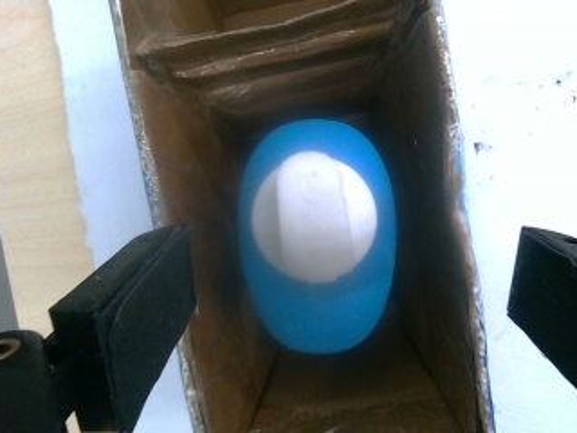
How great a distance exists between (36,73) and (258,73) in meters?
0.25

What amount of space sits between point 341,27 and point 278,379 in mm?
177

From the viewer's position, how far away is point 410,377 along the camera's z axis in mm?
189

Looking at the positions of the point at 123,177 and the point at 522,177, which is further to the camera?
the point at 123,177

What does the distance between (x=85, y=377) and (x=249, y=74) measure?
0.15 metres

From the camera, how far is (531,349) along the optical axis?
0.28 meters

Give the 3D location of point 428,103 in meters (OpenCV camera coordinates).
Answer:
(0.049, -0.040, 0.134)

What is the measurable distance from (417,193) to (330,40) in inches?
2.85

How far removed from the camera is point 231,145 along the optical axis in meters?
0.23

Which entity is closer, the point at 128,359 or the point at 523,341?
the point at 128,359

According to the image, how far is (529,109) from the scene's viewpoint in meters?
0.28

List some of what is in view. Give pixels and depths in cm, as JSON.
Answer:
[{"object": "bottle", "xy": [318, 244], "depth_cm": 9.5}, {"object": "brown box walls", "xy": [430, 136], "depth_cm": 13.7}]

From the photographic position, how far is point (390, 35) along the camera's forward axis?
155 millimetres

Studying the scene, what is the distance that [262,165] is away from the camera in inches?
5.09

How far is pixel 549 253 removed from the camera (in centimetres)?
7.9

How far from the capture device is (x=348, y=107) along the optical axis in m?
0.25

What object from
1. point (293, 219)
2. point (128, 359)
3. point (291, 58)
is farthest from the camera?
point (291, 58)

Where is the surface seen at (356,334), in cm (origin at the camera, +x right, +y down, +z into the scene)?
(2.3, 4.0, 13.3)
